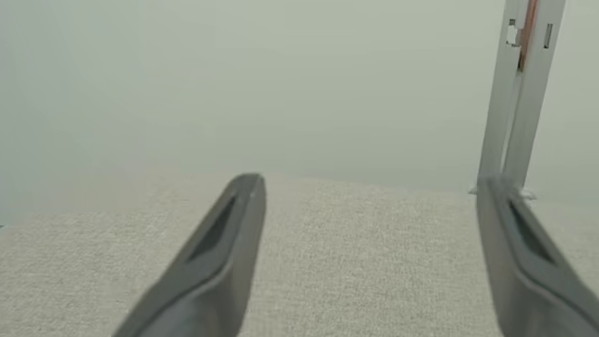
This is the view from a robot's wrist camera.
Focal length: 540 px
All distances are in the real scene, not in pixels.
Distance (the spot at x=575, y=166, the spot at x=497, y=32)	25 centimeters
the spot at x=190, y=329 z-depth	7 centimeters
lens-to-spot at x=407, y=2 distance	75 centimeters
